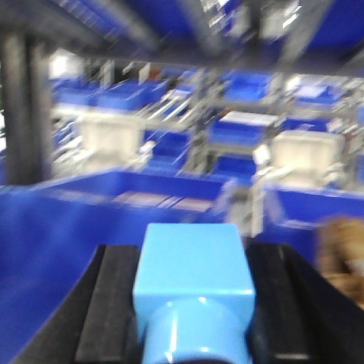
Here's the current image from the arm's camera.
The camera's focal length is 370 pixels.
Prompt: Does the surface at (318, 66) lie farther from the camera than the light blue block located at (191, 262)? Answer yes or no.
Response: yes

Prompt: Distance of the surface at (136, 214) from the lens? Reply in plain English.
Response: About 57.5 centimeters from the camera.

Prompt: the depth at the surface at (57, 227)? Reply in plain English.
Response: The surface at (57, 227) sits about 64.2 centimeters away.

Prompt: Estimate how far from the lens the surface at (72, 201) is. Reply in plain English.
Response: Roughly 62.2 centimeters.

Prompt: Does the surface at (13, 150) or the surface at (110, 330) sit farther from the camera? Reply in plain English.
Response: The surface at (13, 150) is more distant.

